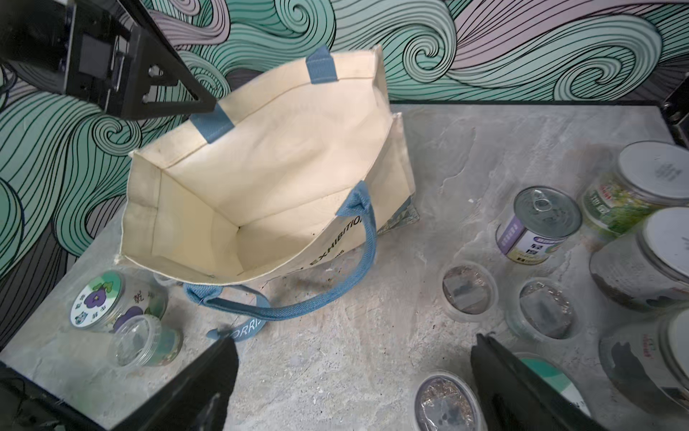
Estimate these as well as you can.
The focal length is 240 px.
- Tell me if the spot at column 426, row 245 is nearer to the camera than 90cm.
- Yes.
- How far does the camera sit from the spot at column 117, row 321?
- 37.2cm.
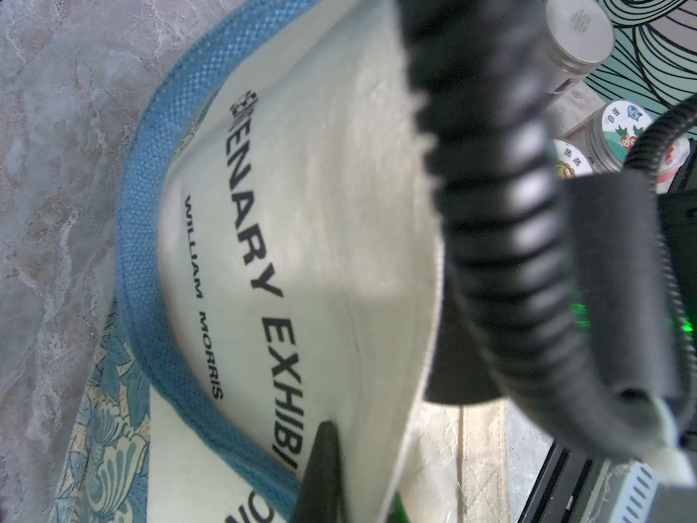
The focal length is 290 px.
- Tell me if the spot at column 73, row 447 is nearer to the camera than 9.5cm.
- No.
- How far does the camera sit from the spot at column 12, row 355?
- 23.2cm.
